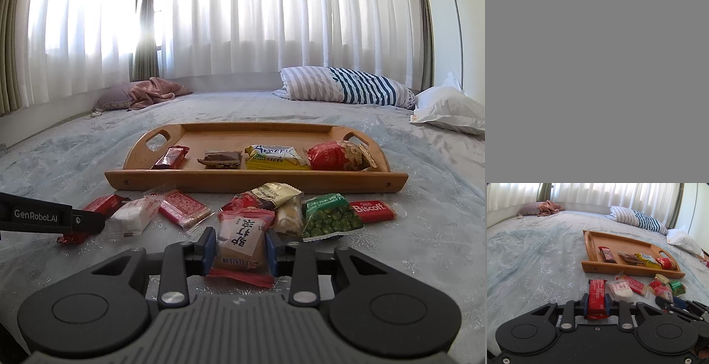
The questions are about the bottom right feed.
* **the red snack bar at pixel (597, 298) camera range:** 14 cm
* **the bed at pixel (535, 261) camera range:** 21 cm
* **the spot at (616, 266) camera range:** 23 cm
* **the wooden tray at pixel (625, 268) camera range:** 24 cm
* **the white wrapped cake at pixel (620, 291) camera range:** 18 cm
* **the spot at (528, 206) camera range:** 83 cm
